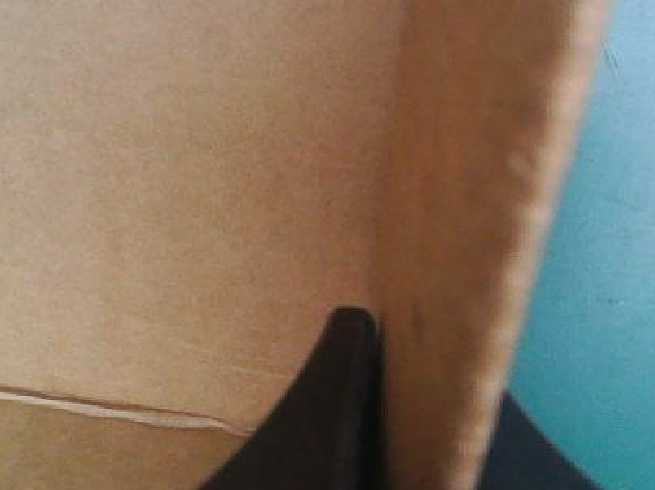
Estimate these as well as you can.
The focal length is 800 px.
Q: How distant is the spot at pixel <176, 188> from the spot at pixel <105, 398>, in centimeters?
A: Approximately 5.9cm
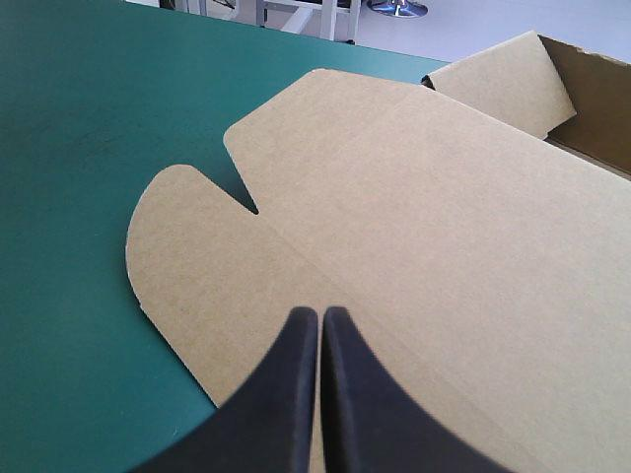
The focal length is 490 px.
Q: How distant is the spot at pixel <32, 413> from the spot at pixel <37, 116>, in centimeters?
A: Approximately 33.8cm
